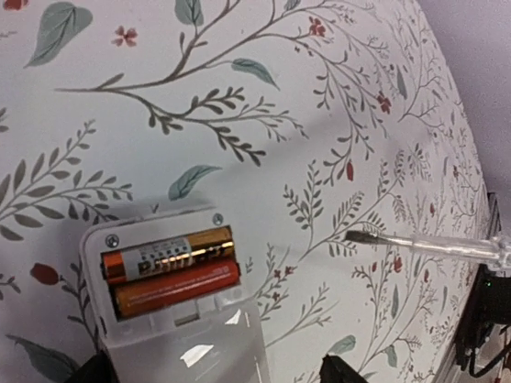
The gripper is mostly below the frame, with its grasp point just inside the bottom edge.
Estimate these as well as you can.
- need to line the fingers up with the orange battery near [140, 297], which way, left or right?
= left
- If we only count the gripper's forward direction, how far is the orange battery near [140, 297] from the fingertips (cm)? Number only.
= 0.8
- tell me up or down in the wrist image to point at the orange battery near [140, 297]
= up
